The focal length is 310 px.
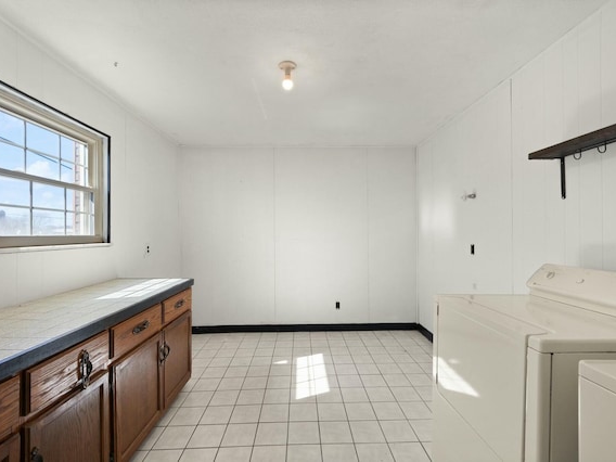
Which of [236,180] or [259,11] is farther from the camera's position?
[236,180]

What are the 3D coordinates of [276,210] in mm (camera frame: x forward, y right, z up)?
(4186, -432, 272)

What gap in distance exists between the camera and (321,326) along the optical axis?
4.20 metres

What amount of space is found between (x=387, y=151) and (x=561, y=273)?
9.60ft

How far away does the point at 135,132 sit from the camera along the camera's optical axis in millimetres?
3007

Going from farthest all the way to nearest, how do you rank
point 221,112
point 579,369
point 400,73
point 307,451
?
point 221,112 → point 400,73 → point 307,451 → point 579,369

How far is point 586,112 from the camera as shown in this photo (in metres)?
1.68

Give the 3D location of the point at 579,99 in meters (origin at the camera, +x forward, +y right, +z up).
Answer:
(1.71, 1.49, 0.72)

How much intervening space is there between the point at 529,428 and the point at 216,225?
3.78 m

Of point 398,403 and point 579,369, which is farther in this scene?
point 398,403

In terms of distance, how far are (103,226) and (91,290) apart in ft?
2.04

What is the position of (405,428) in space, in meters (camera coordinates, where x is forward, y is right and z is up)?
(2.13, 0.66, -1.35)

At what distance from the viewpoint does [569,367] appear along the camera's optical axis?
1.01 m

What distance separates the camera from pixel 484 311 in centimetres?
135

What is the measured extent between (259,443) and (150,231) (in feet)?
7.62

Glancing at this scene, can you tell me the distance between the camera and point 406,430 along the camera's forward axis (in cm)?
211

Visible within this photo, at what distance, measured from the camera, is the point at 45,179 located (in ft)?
6.56

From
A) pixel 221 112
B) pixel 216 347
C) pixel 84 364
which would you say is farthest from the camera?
pixel 216 347

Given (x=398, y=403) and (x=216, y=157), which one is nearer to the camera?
(x=398, y=403)

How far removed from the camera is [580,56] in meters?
1.70

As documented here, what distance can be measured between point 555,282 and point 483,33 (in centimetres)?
144

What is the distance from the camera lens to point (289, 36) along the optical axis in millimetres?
1808

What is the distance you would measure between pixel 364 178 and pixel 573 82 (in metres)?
2.57
